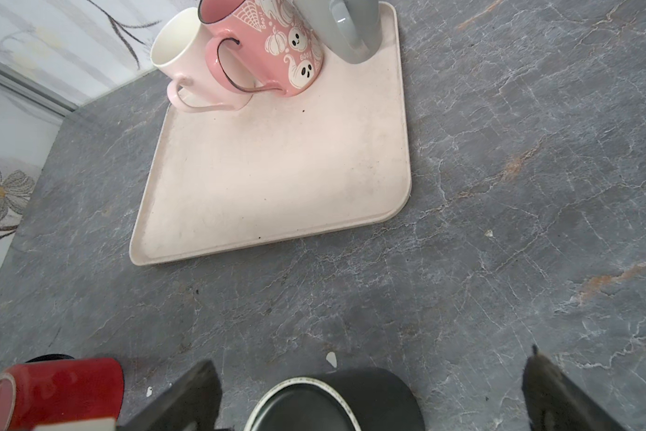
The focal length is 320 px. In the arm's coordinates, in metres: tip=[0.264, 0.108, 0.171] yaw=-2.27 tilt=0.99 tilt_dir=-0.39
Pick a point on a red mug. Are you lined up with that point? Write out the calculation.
Red mug: at (51, 394)
Spot straight below the gripper: (461, 368)
Offset right in the picture: about -0.369 m
Offset up in the picture: about -0.021 m
Picture right, in the arm's axes = (cos(yaw), sin(yaw)) = (cos(-2.27), sin(-2.27)) = (-0.644, -0.765)
Picture up, in the arm's axes = (-sin(yaw), cos(yaw)) = (0.765, -0.644)
Move = offset right * picture right + offset up * picture up = -0.369 * (-0.644, -0.765) + (-0.021) * (0.765, -0.644) = (0.222, 0.296) m
Goal = tip + move = (0.264, 0.108) + (0.222, 0.296) = (0.486, 0.404) m
Distance to move = sqrt(0.222^2 + 0.296^2) = 0.370 m
Lined up (within 0.02 m)? 0.370 >= 0.02, so no
